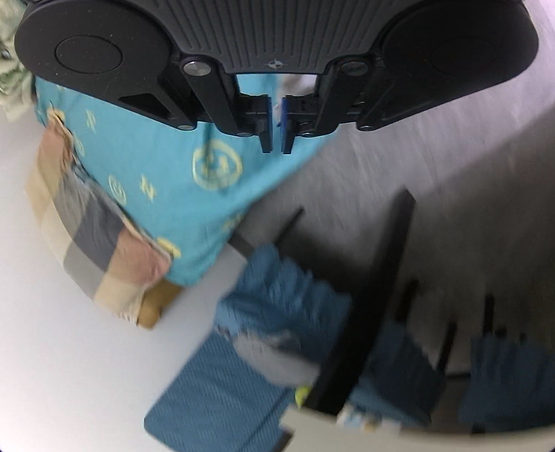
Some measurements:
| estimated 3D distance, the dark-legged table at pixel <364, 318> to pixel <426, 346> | 91.4 cm. |
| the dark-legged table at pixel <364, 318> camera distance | 46.6 cm. |
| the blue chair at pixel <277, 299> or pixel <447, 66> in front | Pixel <447, 66>. |
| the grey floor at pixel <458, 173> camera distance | 55.6 cm. |
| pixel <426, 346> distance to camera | 106.3 cm. |
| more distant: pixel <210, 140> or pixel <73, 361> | Pixel <73, 361>. |
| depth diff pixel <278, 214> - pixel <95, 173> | 39.2 cm. |
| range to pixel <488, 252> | 63.8 cm. |
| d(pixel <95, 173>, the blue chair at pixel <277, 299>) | 61.3 cm. |
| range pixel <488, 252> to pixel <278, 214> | 75.0 cm. |
